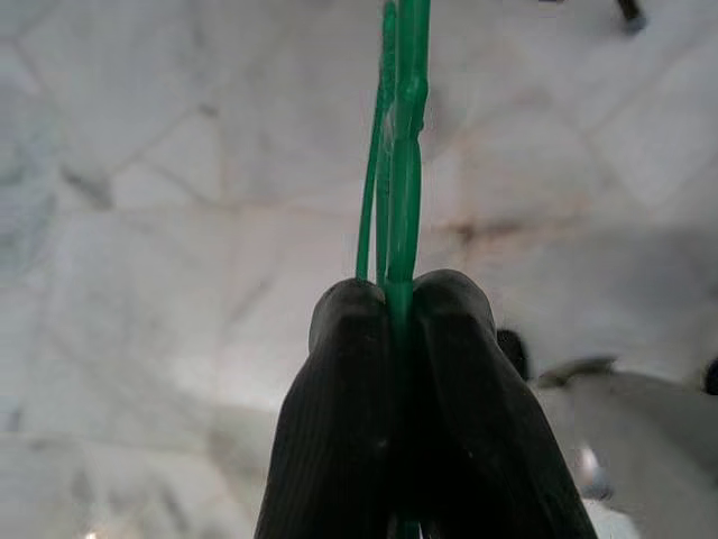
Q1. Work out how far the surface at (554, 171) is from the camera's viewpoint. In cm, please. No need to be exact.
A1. The depth is 61 cm.

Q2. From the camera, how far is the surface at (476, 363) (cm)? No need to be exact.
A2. It's about 6 cm away.

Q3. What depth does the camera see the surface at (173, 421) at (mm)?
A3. Estimated at 737 mm.

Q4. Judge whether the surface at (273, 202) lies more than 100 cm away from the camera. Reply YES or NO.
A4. NO

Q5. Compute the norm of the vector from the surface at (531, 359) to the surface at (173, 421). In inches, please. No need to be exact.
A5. About 22 in.

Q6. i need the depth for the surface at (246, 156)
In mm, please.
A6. Roughly 751 mm.

